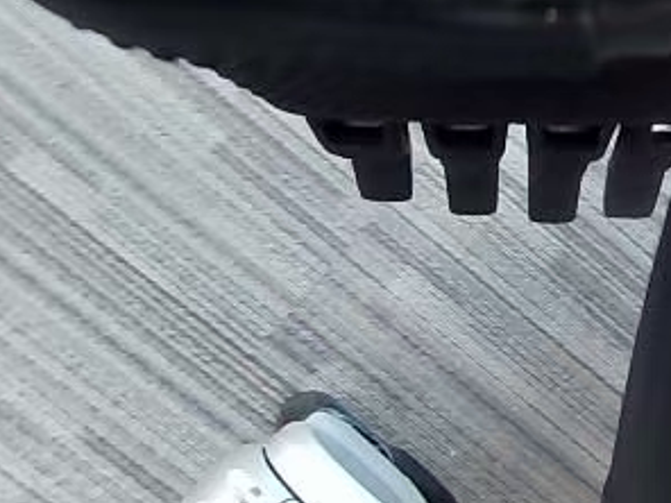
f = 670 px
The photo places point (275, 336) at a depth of 0.61 metres.
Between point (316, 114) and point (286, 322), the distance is 0.52 metres.
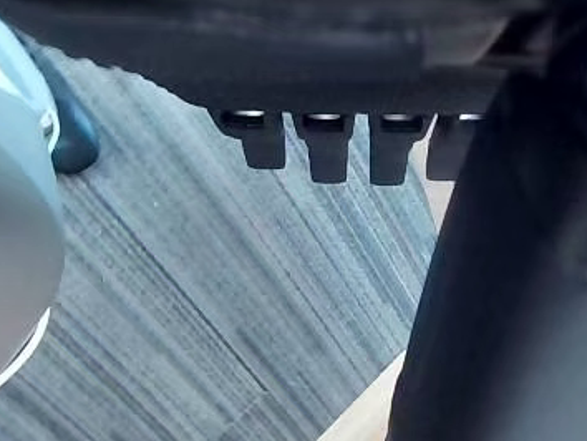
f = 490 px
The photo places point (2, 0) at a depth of 0.05 metres.
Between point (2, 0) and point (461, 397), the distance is 0.06 metres.
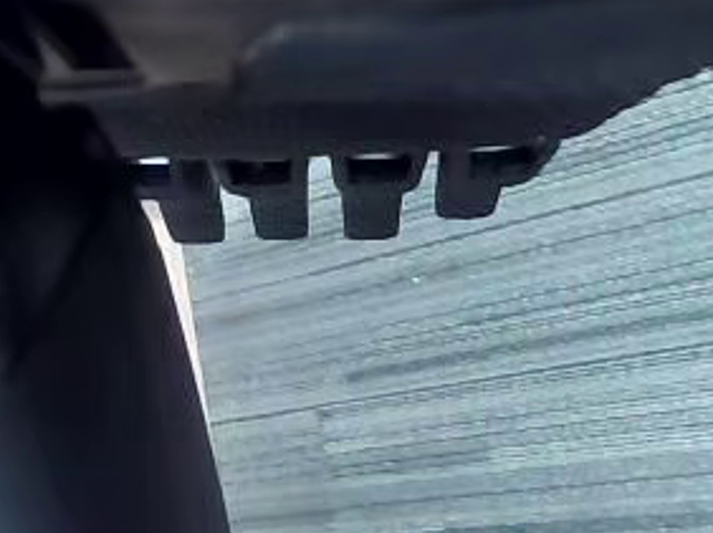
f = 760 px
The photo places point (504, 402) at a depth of 0.60 metres.
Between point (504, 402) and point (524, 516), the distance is 0.09 metres.
